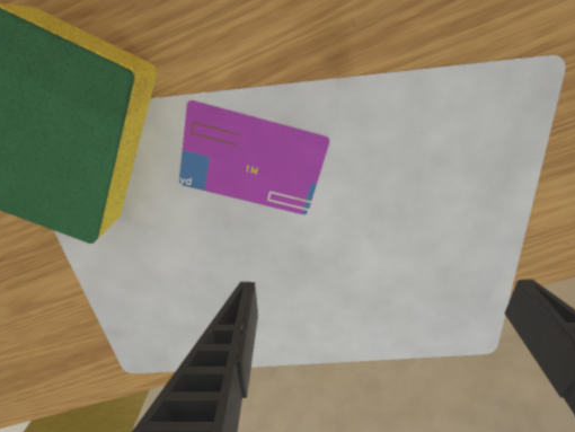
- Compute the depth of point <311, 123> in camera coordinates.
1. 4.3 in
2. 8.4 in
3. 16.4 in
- 2
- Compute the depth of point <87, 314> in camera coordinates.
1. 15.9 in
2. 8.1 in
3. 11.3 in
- 3
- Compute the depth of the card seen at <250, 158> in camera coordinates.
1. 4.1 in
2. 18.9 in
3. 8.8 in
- 3
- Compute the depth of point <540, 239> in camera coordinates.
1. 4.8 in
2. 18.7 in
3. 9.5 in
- 3
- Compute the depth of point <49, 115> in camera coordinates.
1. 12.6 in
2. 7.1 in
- 2
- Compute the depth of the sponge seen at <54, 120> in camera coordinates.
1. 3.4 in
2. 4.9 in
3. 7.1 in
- 3
